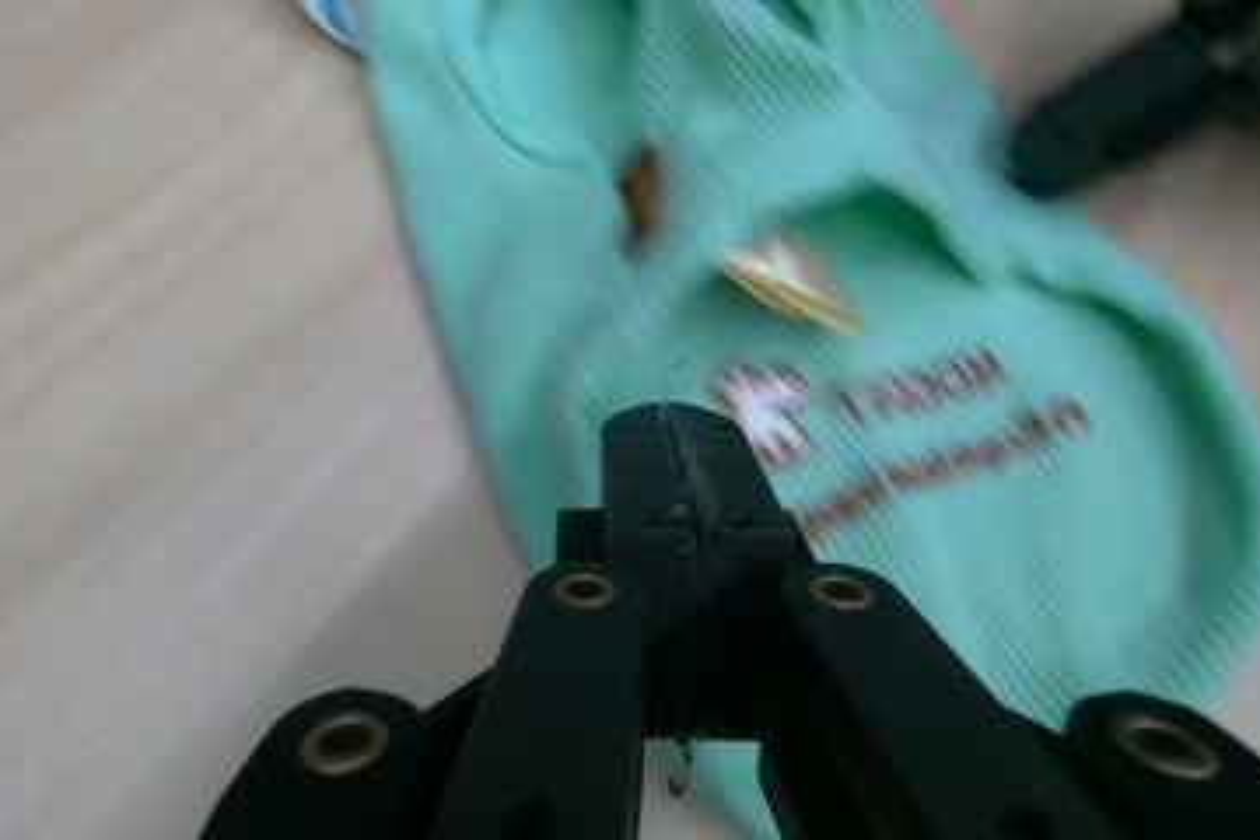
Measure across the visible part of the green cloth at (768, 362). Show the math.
Real size ≈ 17.6 cm
Edges: (453, 362), (1226, 362)
Size in the image = 1226 - 453 = 773 px
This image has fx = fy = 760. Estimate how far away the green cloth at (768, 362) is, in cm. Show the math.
Distance = focal length · real size / size in the image = 760 · 17.6 / 773 = 17.3 cm
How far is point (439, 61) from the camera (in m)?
0.176
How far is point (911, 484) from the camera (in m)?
0.158
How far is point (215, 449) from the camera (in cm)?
14.3
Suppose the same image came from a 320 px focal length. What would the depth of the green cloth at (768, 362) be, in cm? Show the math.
Distance = focal length · real size / size in the image = 320 · 17.6 / 773 = 7.3 cm
